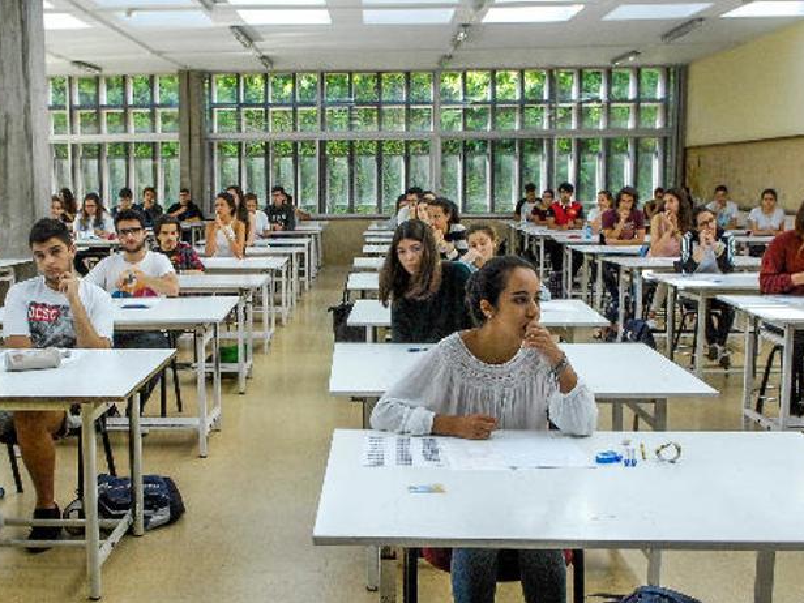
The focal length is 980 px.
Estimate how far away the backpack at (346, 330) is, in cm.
684.0
